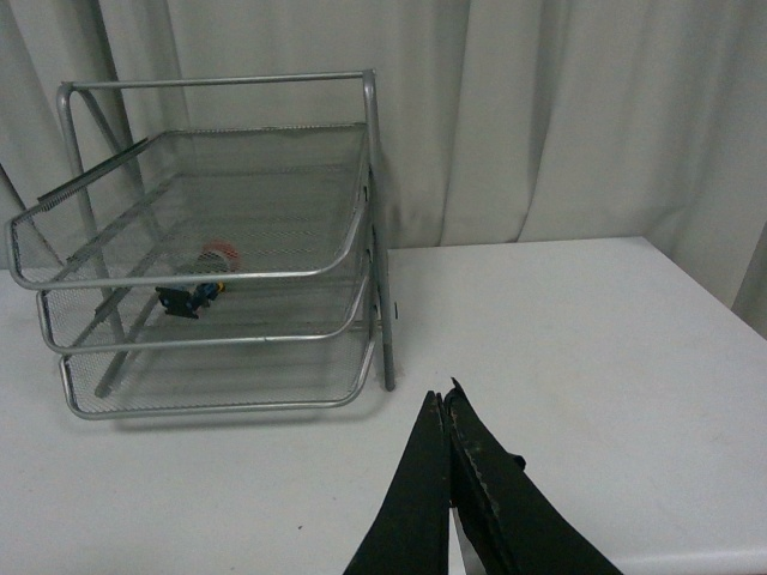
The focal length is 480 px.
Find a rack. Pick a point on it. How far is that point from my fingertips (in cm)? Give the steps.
Where the fingertips would meet: pixel (421, 400), depth ~ 10.0 cm
Rack: pixel (206, 270), depth ~ 35.5 cm
Ahead = object depth - fingertip depth = 35.5 - 10.0 = 25.5 cm
Right of the fingertips ~ -14.0 cm
Down from the fingertips ~ -4.0 cm
Straight-line distance = sqrt(ahead**2 + right**2 + down**2) = sqrt(25.5**2 + (-14.0)**2 + (-4.0)**2) = 29.4 cm
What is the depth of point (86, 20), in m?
0.515
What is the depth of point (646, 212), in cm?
67.9
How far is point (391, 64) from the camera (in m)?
0.553
